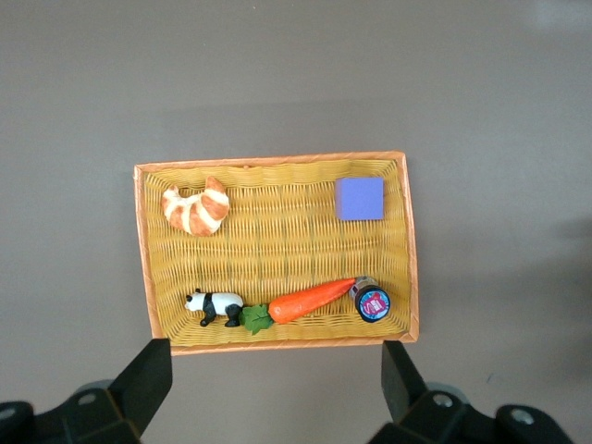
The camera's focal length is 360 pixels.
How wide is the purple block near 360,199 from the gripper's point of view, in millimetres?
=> Probably around 69 millimetres.
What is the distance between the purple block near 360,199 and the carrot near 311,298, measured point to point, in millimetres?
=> Just about 171 millimetres.
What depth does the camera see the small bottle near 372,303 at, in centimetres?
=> Depth: 50 centimetres.
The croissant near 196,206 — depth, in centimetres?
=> 53 centimetres.
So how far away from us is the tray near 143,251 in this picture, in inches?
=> About 20 inches.
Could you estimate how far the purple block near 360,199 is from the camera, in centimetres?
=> 51 centimetres, roughly.
